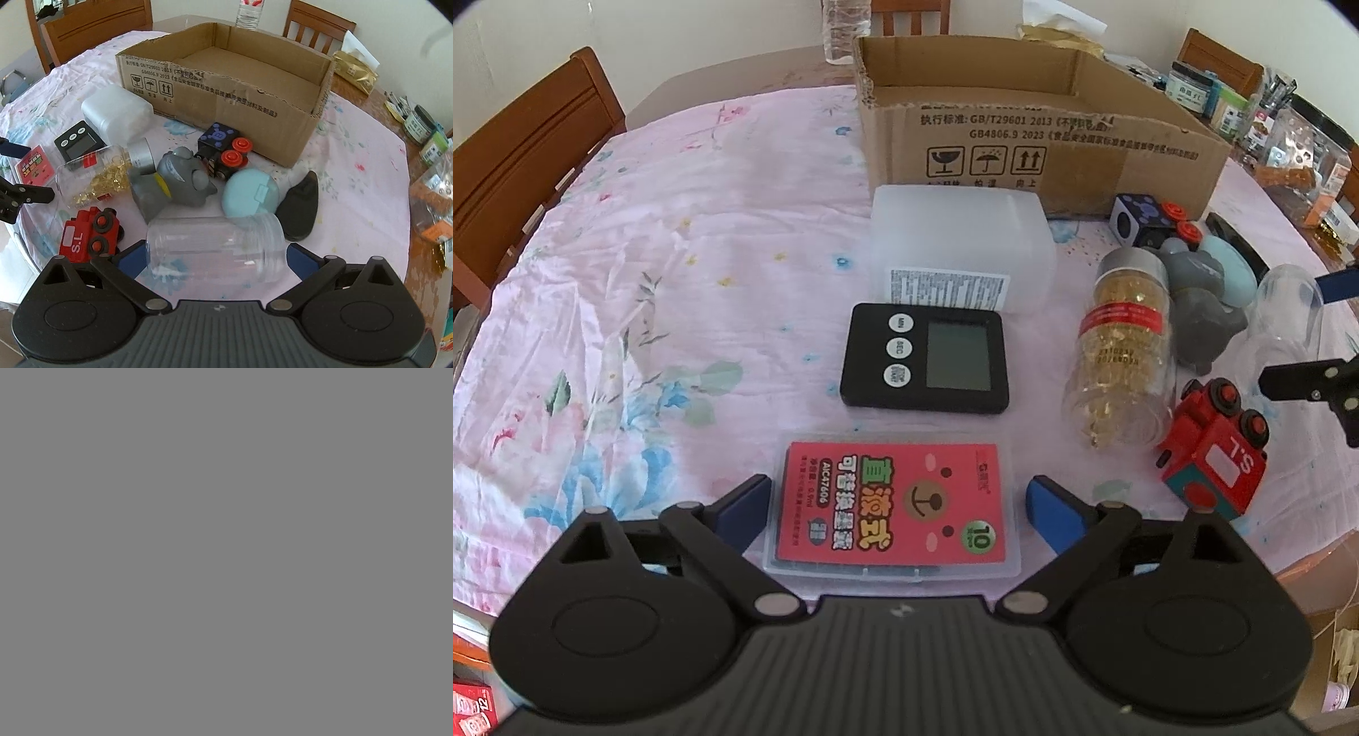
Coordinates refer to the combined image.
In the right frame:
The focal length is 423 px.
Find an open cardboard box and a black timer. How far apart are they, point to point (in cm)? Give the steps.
Open cardboard box: pixel (1036, 135), depth ≈ 19.1 cm
Black timer: pixel (926, 356), depth ≈ 17.6 cm
Offset in the image plane ≈ 13.6 cm
Depth offset = 19.1 − 17.6 = 1.5 cm
Straight-line distance = √(offset in the image plane² + depth offset²) = √(13.6² + 1.5²) = 13.7 cm
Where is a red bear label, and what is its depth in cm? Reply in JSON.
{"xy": [895, 507], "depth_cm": 13.7}
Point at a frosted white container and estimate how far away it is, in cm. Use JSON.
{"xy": [959, 249], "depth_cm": 17.1}
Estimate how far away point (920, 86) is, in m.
0.357
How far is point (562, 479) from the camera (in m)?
0.146
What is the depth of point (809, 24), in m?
0.913
